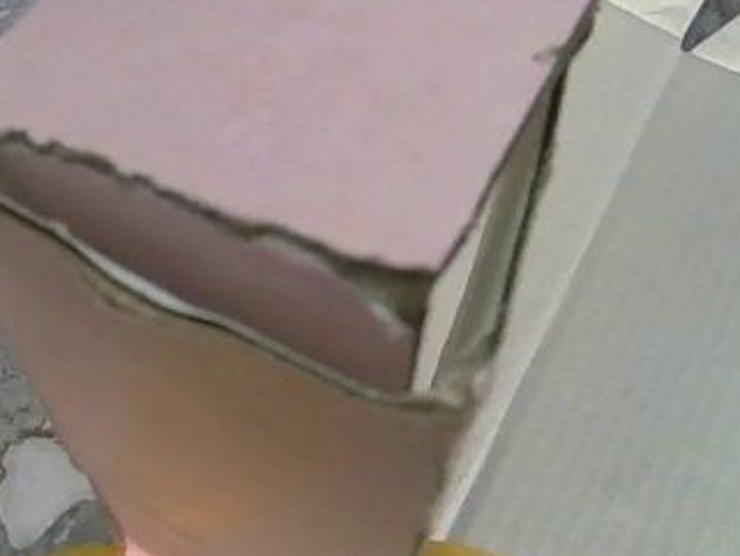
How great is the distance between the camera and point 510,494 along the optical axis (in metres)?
0.18

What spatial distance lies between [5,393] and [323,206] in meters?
0.14

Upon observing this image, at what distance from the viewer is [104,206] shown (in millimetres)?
49

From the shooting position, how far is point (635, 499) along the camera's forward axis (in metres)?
0.19

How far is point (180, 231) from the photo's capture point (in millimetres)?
47

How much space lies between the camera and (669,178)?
22.8cm

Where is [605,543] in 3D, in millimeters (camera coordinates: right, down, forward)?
(44, 50, 180)

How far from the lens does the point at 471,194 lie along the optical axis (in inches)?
1.84

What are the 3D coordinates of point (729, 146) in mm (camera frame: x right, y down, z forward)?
(88, -33, 238)

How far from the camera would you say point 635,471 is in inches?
7.43

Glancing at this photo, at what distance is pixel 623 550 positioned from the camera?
180mm

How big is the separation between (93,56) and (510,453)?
147mm

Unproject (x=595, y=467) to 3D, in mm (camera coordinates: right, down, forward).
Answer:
(44, 37, 187)

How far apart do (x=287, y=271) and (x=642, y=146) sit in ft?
0.66

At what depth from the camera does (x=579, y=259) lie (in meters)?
0.21

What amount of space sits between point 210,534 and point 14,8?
171 mm
